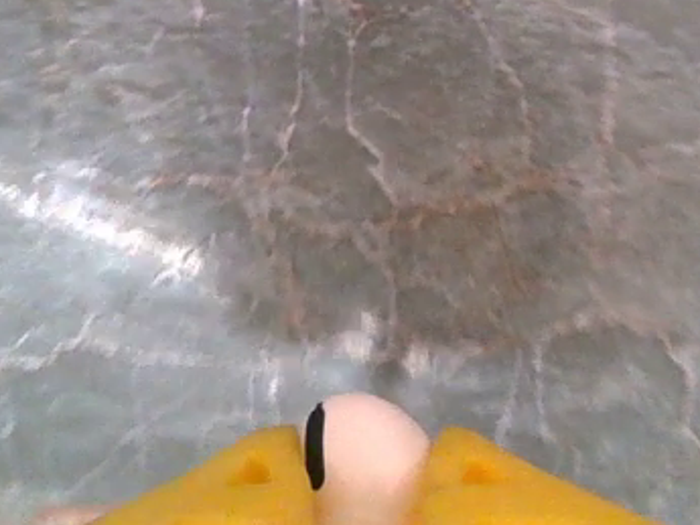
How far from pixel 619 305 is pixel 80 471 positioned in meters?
0.082

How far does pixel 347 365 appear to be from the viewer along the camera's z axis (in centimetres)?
11.2

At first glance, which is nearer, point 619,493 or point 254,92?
point 254,92

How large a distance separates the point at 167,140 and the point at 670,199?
0.209 ft

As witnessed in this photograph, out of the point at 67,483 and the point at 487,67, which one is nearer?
the point at 487,67

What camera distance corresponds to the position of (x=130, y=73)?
3.71 inches

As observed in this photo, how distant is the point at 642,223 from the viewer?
0.331ft

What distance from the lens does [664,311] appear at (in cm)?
10.7

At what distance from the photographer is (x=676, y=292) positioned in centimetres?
10.5

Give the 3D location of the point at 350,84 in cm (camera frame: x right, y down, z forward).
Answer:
(0.0, -2.2, 9.4)

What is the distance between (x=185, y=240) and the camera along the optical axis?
10.4 centimetres

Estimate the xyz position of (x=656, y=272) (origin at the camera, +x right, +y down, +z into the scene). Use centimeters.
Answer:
(4.0, 0.1, 10.4)

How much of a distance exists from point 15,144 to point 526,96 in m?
0.064

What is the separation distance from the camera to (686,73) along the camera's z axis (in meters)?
0.092

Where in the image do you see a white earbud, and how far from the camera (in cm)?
(370, 511), 8.6 cm

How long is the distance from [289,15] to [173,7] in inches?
0.53

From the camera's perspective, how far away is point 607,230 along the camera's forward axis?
102 mm
